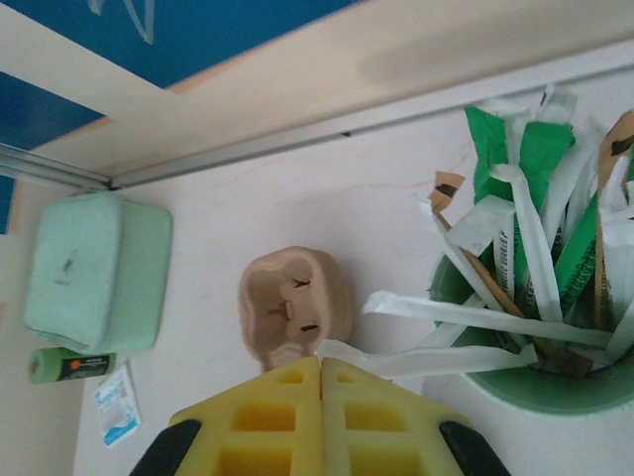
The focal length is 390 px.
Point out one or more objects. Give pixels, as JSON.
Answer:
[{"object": "white sachet", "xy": [396, 362]}]

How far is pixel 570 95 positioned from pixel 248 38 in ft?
0.963

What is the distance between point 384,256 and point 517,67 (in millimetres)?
224

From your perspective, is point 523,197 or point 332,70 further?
point 332,70

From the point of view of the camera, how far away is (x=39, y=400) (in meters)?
0.674

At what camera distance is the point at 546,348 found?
0.850ft

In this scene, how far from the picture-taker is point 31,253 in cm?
67.9

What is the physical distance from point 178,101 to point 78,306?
32.4 cm

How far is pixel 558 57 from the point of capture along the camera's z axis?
0.355 m

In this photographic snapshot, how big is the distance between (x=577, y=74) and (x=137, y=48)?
0.402 metres

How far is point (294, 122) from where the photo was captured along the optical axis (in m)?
0.507

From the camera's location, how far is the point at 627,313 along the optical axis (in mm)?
191

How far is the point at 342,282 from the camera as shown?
362 mm

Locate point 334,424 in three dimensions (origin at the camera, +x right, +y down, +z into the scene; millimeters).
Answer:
(3, 30, 63)

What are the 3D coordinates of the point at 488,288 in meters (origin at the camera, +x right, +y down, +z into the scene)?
(0.095, 0.027, 0.213)

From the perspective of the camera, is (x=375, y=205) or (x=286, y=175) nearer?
(x=375, y=205)

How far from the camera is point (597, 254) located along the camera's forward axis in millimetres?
175

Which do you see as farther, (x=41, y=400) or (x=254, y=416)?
(x=41, y=400)
